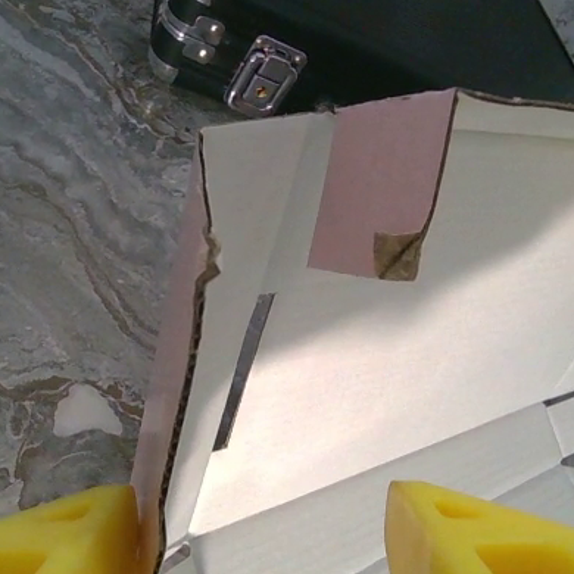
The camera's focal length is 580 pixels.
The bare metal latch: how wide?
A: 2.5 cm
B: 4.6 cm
A: 2.5 cm
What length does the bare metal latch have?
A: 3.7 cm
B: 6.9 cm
A: 3.7 cm
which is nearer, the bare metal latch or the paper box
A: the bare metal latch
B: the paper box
B: the paper box
